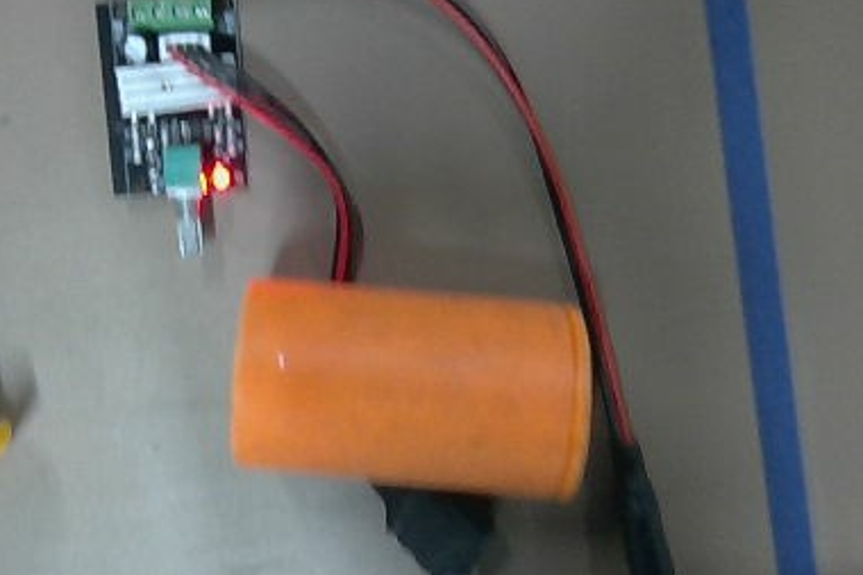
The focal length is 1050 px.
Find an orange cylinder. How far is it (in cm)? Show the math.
Location: (380, 385)
Edge pixels: (234, 372), (589, 405)
Span in the image = sqrt((589 - 234)**2 + (405 - 372)**2) = 357 px
Physical span ~ 8.0 cm
Depth = focal length * physical span / span in the image = 1050 * 8.0 / 357 = 23.5 cm
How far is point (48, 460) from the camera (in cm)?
29.8
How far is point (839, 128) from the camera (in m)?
0.263
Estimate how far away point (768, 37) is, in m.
0.261
